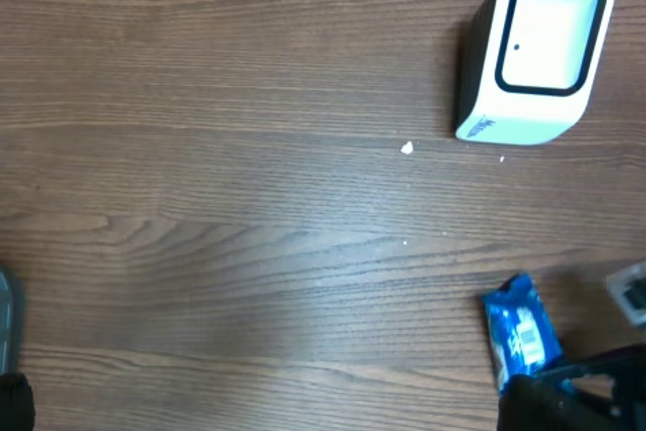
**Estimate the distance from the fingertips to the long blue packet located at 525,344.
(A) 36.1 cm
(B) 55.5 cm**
(A)

